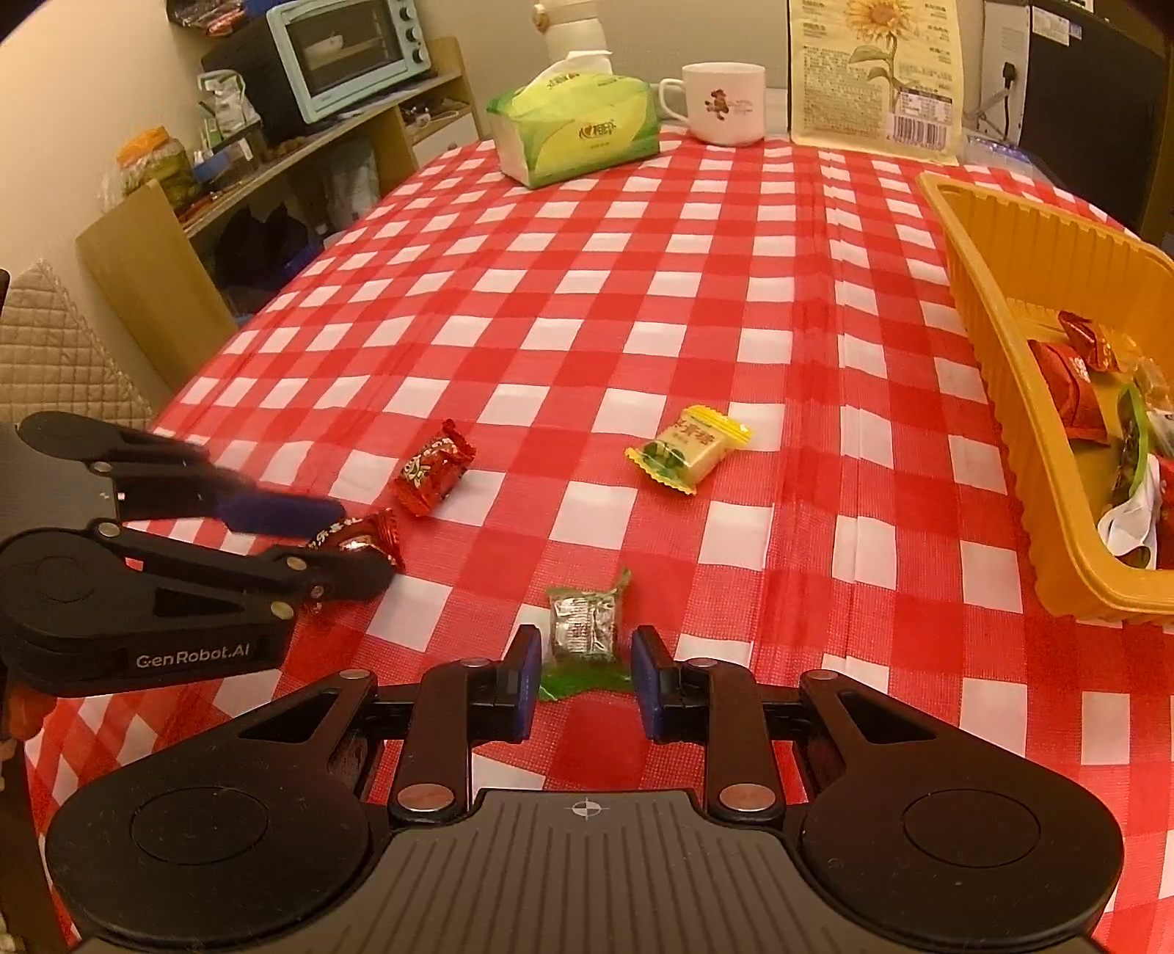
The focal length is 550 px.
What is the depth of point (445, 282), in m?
0.35
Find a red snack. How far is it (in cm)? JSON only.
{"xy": [442, 461], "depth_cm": 22.2}
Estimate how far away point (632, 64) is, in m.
0.95
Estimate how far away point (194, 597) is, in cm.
11.2
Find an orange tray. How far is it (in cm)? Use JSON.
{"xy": [1021, 260], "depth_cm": 23.4}
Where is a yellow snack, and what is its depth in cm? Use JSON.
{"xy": [703, 435], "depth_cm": 21.1}
